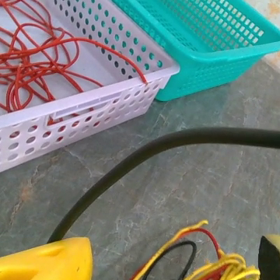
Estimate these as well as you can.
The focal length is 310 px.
distance from camera to the lilac basket seen at (39, 134)?
10.0 inches

Does the end effector need a leftward or rightward shift to align with the lilac basket seen at (39, 134)?
left

